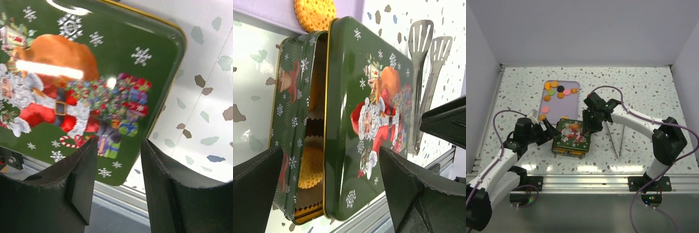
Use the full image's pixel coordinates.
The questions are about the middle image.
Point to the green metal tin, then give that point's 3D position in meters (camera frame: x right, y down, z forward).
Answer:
[286,145], at (-0.055, 0.026, 0.163)

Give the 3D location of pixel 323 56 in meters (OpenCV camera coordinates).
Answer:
(-0.022, -0.050, 0.157)

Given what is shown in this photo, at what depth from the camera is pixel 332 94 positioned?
0.148 m

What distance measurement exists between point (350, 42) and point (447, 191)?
4.93 inches

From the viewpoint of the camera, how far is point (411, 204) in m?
0.084

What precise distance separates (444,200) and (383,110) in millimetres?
144

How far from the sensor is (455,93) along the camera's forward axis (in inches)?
25.97

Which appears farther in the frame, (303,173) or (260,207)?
(303,173)

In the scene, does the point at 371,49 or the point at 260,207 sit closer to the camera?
the point at 260,207

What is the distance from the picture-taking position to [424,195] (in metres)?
0.072

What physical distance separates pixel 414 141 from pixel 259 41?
1.181ft

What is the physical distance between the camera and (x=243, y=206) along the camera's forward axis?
0.084 meters

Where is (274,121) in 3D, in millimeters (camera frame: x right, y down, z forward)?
(-71, 5, 177)

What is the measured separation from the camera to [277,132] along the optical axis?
173 mm

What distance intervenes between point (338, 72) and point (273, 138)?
90 millimetres

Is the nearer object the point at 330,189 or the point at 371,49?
the point at 330,189

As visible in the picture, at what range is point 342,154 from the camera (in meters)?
0.147

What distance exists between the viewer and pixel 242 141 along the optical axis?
0.545ft
